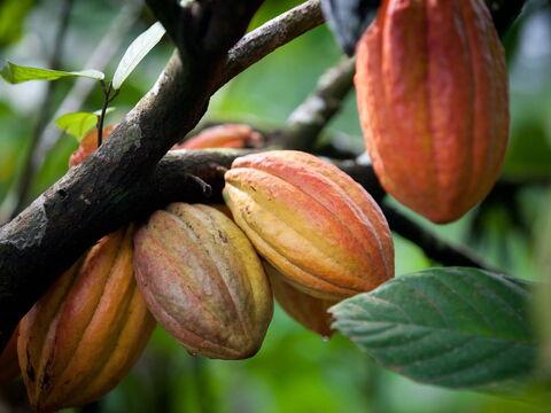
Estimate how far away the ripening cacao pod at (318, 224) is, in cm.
81.8
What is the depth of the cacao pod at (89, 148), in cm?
96.4
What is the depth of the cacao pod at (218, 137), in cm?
127.1
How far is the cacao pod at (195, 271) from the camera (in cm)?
81.5
